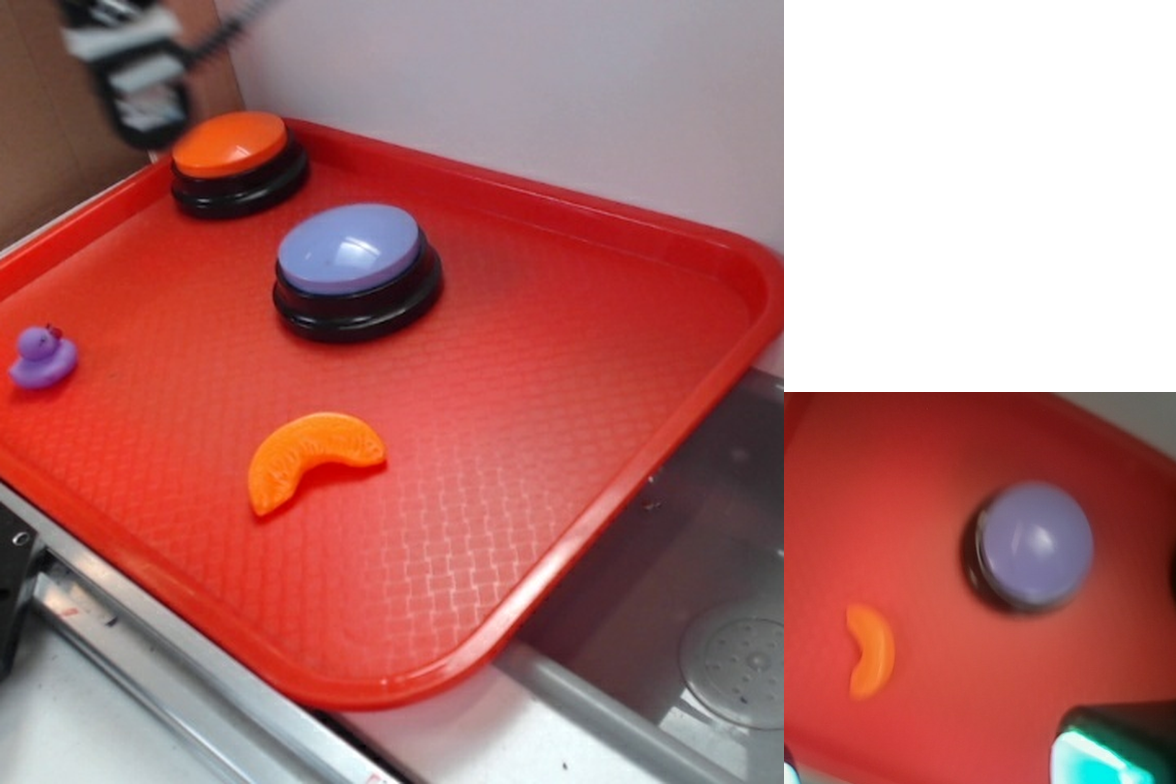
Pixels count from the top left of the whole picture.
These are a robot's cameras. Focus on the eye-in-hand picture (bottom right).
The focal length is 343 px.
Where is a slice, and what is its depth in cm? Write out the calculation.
Location: (868, 650)
Opposite edges: (869, 605), (873, 694)
Size in pixels = √((873 − 869)² + (694 − 605)²) = 89 px
Physical size ≈ 5.9 cm
Distance = focal length × physical size ÷ size in pixels = 343 × 5.9 ÷ 89 = 22.7 cm
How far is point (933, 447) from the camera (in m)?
0.235
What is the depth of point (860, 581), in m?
0.229
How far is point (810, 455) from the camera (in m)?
0.227
